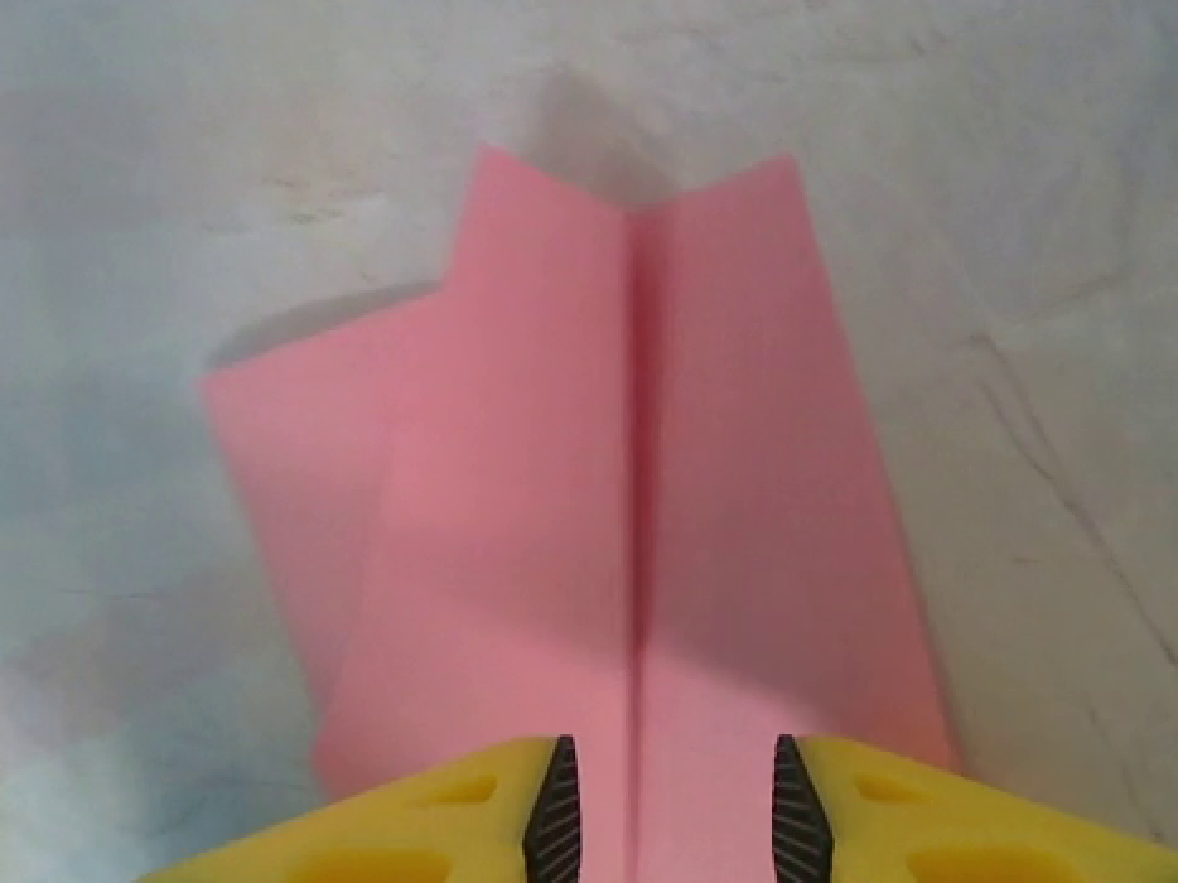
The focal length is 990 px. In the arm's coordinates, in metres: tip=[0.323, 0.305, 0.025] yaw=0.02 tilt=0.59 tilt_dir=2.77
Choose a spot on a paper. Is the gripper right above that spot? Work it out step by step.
Paper: at (566, 495)
Going straight down, the gripper lands at: (740, 720)
Gap right in the picture ≈ -0.022 m
Gap up in the picture ≈ 0.021 m
Picture right, in the arm's axes = (cos(yaw), sin(yaw)) = (cos(0.02), sin(0.02)) = (1.000, 0.020)
Picture up, in the arm's axes = (-sin(yaw), cos(yaw)) = (-0.020, 1.000)
Move = gap right × picture right + gap up × picture up = -0.022 × (1.000, 0.020) + 0.021 × (-0.020, 1.000) = (-0.022, 0.021) m
New position = tip + move = (0.323, 0.305) + (-0.022, 0.021) = (0.301, 0.326) m
Length of the move = √((-0.022)² + 0.021²) = 0.030 m
Lined up (within 0.02 m)? 0.030 ≥ 0.02, so no
